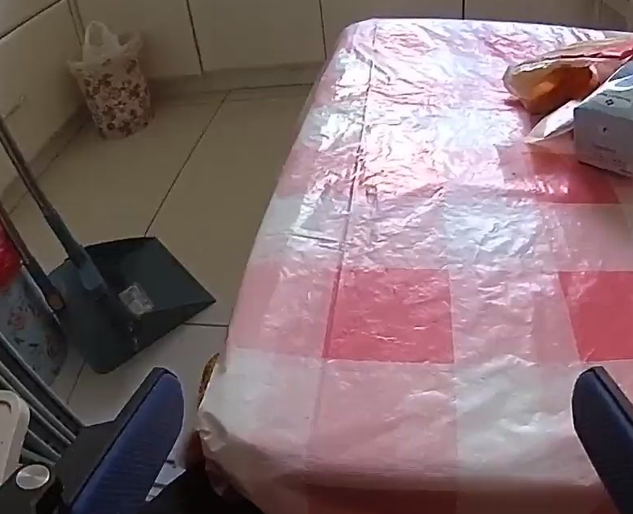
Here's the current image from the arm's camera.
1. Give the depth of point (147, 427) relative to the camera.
The camera is 4 inches from point (147, 427).
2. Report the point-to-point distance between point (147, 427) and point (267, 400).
About 4 inches.
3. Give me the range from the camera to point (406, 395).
Maybe 7 inches.
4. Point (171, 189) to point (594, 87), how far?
That's roughly 38 inches.
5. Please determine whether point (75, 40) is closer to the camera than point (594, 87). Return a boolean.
False
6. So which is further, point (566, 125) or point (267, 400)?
That's point (566, 125).
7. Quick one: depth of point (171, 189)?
Maybe 43 inches.
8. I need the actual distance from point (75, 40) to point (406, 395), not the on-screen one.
I get 58 inches.
